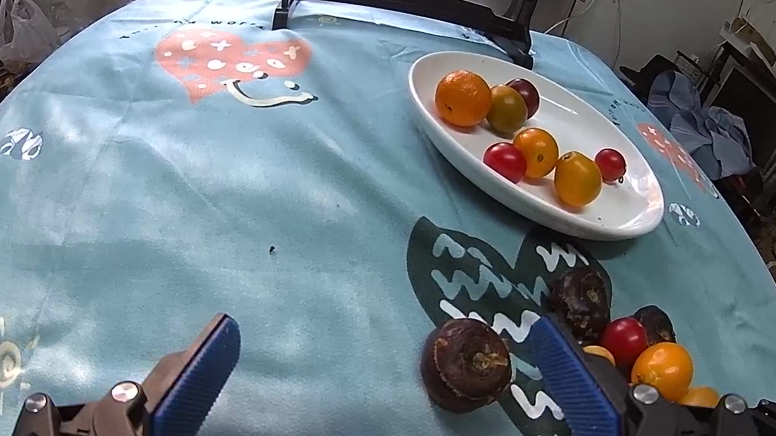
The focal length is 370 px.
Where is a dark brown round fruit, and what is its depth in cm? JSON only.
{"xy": [465, 362], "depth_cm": 14.1}
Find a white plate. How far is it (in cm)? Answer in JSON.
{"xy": [627, 209], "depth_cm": 27.1}
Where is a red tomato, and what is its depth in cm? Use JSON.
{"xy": [501, 157], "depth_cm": 23.3}
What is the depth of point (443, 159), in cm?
26.6
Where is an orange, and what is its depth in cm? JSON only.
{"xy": [461, 98], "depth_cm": 26.8}
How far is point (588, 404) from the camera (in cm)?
7.1
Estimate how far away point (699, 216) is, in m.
0.302
